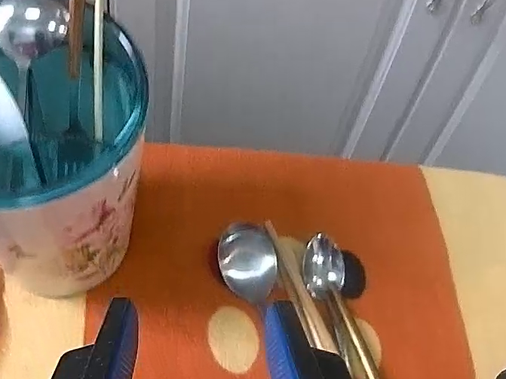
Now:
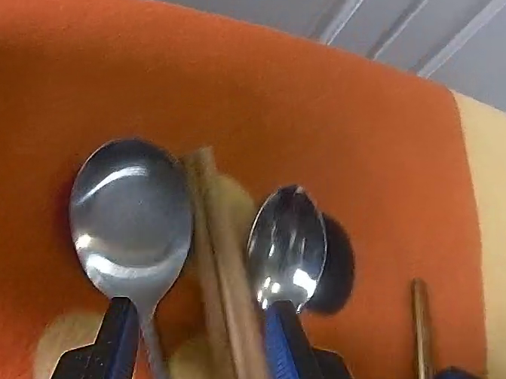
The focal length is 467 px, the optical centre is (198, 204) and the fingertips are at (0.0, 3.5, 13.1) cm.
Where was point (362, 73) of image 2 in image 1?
[358, 169]
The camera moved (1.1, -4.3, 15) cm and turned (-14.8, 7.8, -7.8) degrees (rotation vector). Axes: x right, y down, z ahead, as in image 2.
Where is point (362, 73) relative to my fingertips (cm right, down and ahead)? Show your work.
In image 1: (358, 169)
Lens distortion: large, but it has little effect on this depth
Without the rotation = (358, 169) rotated by (14.8, -7.8, 7.8) degrees = (307, 65)
Parallax in x = 307 - 362 = -55 px
Pixels from centre = 307 - 198 = 109 px
Depth = (focal length * move right - pixels from centre * move ahead) / parallax = (467 * 1.1 - 109 * 15) / (-55) = (513.7 - 1635) / (-55) = -1121.3 / (-55) = 20.4 cm
Right of the camera ~ 7.7 cm
Down from the camera ~ -6.2 cm
From the fingertips = (right, down, depth) - fingertips = (7.7, -6.2, 20.4) - (0.0, 3.5, 13.1) = (7.7, -9.7, 7.3) cm
Between the fingers? no
